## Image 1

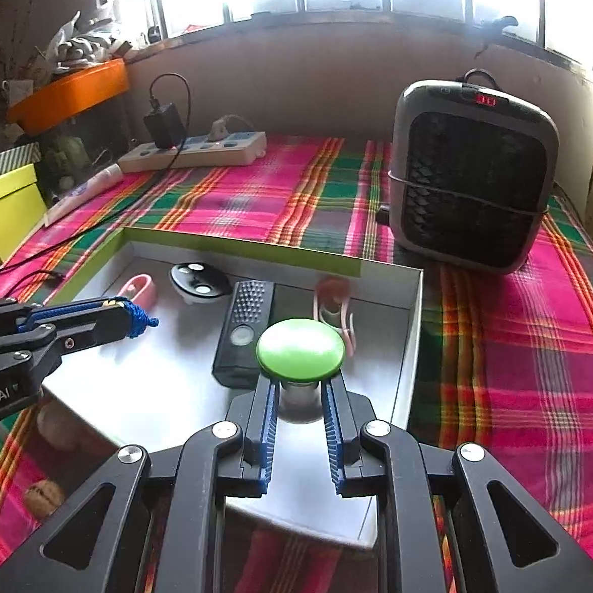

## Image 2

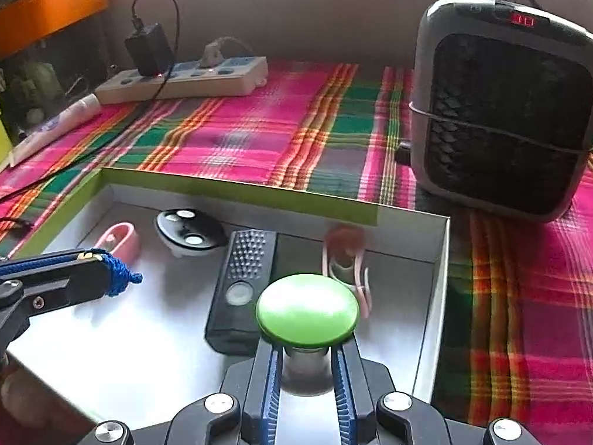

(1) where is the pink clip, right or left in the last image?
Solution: left
